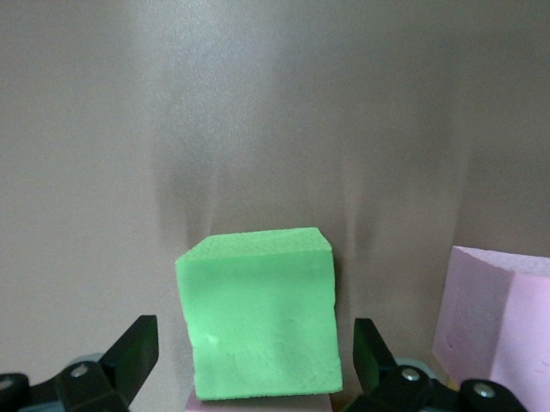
**Question:** A vertical partition drawn in the image halfway between the pink block @ <498, 326> and the green block @ <262, 313> splits the picture in two. Which part holds the pink block @ <498, 326>: right or left?
**Answer:** Right.

**Question:** For a viewer looking at a mirror reflection of this photo, which item sits on the left-hand side, the green block @ <262, 313> or the pink block @ <498, 326>?
**Answer:** The pink block.

